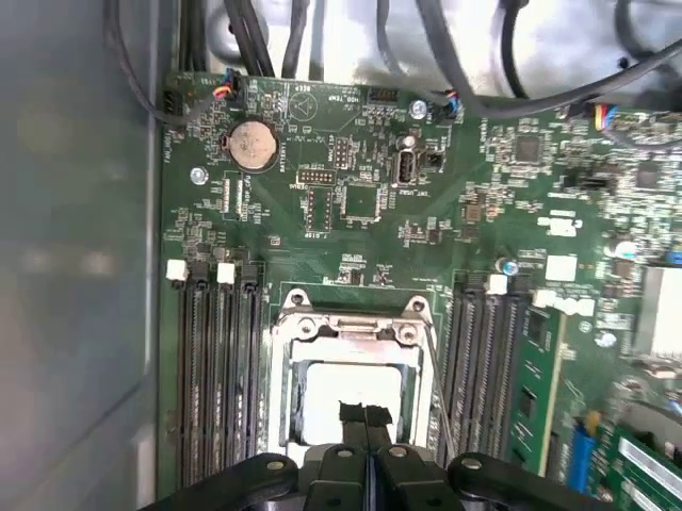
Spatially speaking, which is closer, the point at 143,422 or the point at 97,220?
the point at 97,220

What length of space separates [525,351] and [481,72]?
13.2 centimetres

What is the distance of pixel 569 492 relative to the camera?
0.093 m

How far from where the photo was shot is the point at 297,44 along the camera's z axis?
196 mm

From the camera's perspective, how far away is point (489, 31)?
19.5 cm

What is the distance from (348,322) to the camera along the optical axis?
19.1 centimetres

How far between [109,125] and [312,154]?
0.081 metres

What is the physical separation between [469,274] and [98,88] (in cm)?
16.1

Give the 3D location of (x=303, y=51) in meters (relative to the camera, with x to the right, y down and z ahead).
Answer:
(-0.017, -0.099, 0.197)

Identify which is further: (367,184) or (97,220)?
(367,184)

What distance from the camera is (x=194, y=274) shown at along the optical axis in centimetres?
17.5

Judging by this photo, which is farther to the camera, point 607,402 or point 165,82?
point 607,402

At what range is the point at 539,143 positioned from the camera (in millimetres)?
191

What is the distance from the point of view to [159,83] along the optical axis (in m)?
0.177

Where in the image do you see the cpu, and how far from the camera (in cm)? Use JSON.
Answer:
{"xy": [330, 389], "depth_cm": 19.3}

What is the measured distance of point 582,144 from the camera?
19.2 centimetres

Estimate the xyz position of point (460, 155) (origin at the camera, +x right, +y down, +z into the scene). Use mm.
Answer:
(55, -48, 191)

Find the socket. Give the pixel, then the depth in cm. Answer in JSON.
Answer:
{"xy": [351, 325], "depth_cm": 19.1}

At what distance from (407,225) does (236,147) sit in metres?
0.083
